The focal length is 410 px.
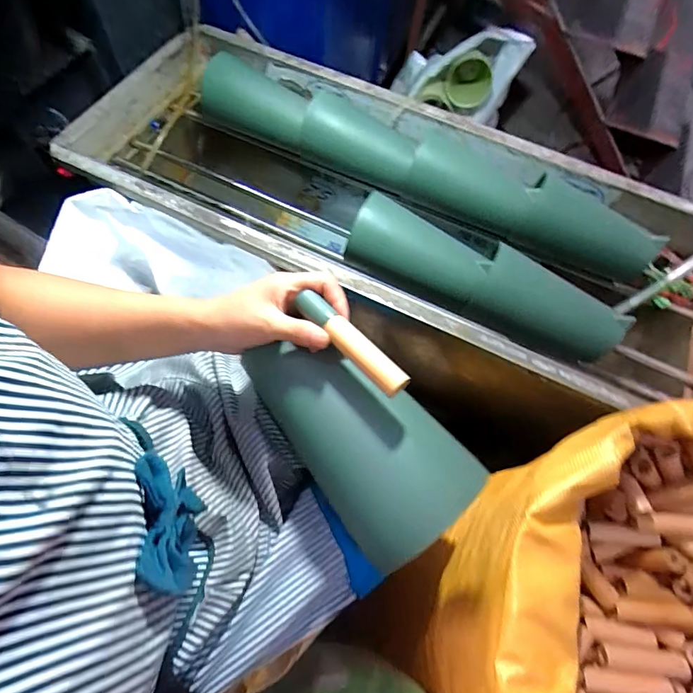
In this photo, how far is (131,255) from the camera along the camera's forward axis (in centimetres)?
88.7

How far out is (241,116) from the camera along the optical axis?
95.3cm

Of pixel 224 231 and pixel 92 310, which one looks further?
pixel 224 231

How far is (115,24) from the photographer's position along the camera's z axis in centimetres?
92.9

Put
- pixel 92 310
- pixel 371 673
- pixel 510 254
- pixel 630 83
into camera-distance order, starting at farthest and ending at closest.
pixel 630 83 > pixel 510 254 > pixel 371 673 > pixel 92 310

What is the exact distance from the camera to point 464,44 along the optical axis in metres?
1.27

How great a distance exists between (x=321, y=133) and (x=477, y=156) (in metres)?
0.33

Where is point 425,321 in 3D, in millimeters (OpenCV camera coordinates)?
(123, -40, 651)

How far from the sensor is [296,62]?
93.1 centimetres

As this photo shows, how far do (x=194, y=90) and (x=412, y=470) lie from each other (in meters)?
1.10

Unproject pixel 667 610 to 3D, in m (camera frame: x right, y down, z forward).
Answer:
(0.344, 0.283, 0.442)

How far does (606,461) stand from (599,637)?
0.637 feet

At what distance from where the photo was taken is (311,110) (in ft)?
2.77

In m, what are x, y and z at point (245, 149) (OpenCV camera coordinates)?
(-0.263, -0.513, 1.087)

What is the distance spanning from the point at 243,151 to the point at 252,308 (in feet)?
2.97

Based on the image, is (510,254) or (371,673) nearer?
(371,673)

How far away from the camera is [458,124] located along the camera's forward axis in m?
0.86

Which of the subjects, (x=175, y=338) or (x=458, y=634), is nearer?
(x=175, y=338)

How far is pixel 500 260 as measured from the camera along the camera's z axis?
682mm

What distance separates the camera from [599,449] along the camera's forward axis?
0.41 meters

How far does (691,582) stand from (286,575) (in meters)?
0.43

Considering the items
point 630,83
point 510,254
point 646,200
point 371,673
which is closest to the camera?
point 371,673

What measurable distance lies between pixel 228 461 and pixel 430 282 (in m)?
0.46
